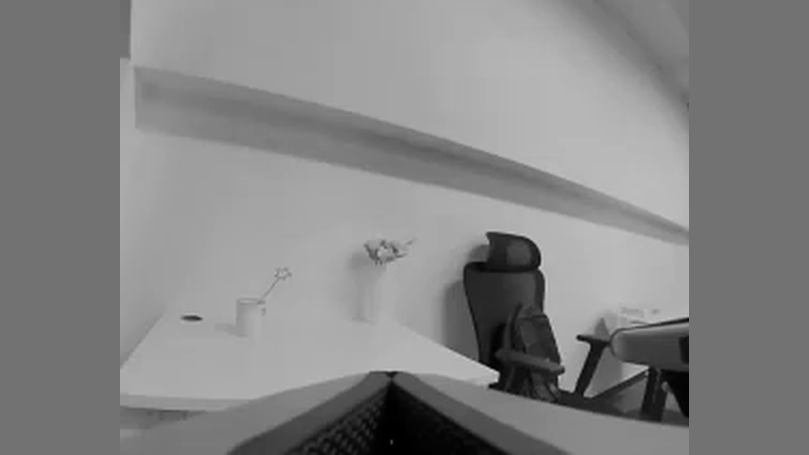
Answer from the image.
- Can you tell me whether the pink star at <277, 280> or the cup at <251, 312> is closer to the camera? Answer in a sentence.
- Of the pink star at <277, 280> and the cup at <251, 312>, the one in front from the camera's view is the cup.
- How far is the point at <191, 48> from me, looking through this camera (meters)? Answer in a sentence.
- In this image, the depth of the point at <191, 48> is roughly 0.755 meters.
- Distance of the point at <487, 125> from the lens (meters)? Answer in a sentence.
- Measured from the camera, the point at <487, 125> is 1.298 meters away.
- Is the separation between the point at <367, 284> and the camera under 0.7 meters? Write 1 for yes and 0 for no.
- 0
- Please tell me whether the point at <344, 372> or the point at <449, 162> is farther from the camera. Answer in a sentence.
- Of the point at <344, 372> and the point at <449, 162>, the more distant from the viewpoint is the point at <449, 162>.
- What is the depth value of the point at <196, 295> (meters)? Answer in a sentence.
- Relative to the camera, the point at <196, 295> sits at a depth of 0.909 meters.
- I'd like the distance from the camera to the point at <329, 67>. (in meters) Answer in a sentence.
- From where the picture was taken, the point at <329, 67> is about 0.965 meters away.
